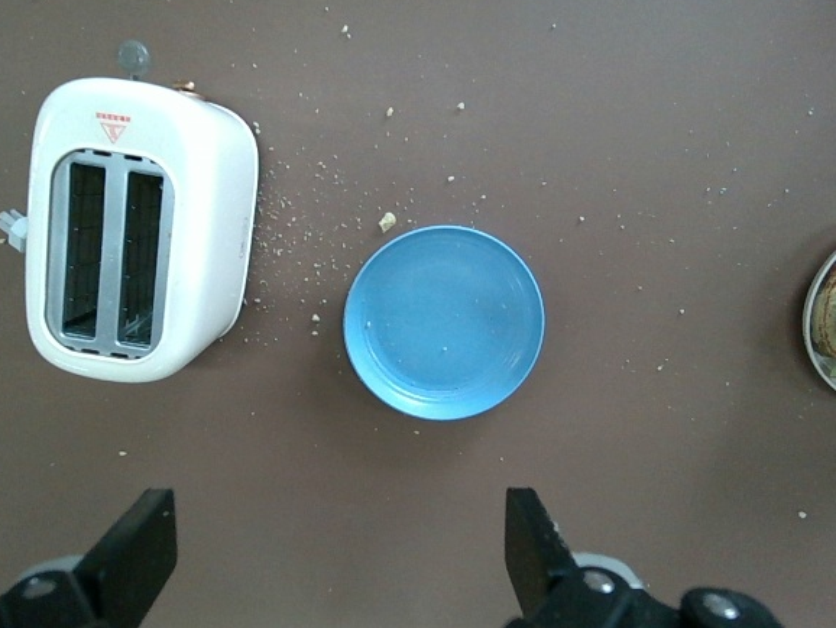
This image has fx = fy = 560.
> In the gripper's own frame, what is the left/right and up/down move toward the white toaster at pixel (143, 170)?
[A] 15.4 centimeters to the left, then 12.5 centimeters down
[B] 15.4 centimeters to the right, then 12.5 centimeters down
[C] 15.4 centimeters to the right, then 12.5 centimeters up
[D] 15.4 centimeters to the left, then 12.5 centimeters up
[D] 15.4 centimeters to the left, then 12.5 centimeters up
> How far should the end effector advance along its axis to be level with the white toaster?
[A] 23.8 centimeters
[B] 14.0 centimeters
[C] 40.4 centimeters
[D] 68.5 centimeters
[A] 23.8 centimeters
> Tell me how much farther the gripper must advance to line up with the blue plate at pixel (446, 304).
[A] 40.5 centimeters
[B] 24.9 centimeters
[A] 40.5 centimeters
> Does the hand's line of travel pass the blue plate at a distance of 4.9 centimeters or less?
[A] No
[B] Yes
[A] No
